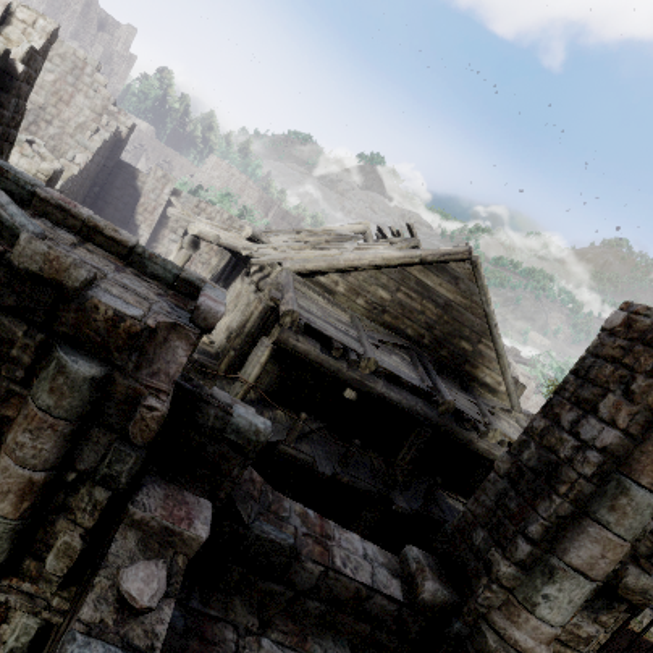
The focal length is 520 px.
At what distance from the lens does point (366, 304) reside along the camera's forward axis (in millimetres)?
14345

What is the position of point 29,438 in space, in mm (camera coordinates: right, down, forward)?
(-2381, 902, 3883)

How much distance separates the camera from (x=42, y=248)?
3.83 m

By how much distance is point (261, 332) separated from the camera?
43.3ft

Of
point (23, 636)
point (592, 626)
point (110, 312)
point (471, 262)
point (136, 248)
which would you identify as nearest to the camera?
point (110, 312)

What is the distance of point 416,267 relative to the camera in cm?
1438

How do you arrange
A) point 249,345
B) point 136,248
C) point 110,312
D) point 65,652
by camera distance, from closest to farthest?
point 65,652, point 110,312, point 136,248, point 249,345

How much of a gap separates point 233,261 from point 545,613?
1753cm

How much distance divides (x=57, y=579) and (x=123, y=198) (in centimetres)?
2634

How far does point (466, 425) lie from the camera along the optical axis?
43.8 feet

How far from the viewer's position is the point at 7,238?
388 cm

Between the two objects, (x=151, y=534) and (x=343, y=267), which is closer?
(x=151, y=534)

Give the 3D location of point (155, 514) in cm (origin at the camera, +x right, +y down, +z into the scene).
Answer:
(-154, 169, 441)

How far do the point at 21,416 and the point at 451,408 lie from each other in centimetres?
1039

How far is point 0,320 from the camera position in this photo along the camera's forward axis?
12.7 ft

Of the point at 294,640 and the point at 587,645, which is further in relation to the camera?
the point at 587,645

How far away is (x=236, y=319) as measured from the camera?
1467 cm

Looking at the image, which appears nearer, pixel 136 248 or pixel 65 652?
pixel 65 652

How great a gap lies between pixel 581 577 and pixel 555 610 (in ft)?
1.60

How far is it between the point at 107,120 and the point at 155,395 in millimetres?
24411

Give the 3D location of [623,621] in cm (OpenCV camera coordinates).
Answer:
(397, 401, 714)

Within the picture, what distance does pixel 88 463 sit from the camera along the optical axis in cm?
426

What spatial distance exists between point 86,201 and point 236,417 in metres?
24.7
